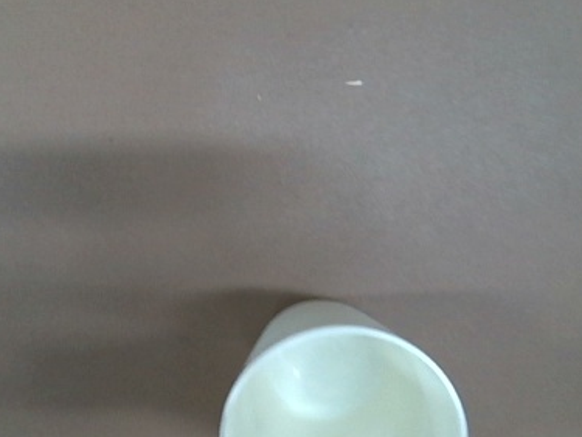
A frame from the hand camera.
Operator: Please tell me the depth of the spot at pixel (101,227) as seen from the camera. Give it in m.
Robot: 0.255 m
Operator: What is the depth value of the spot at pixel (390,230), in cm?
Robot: 26.0 cm
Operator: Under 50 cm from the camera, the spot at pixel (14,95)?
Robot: yes
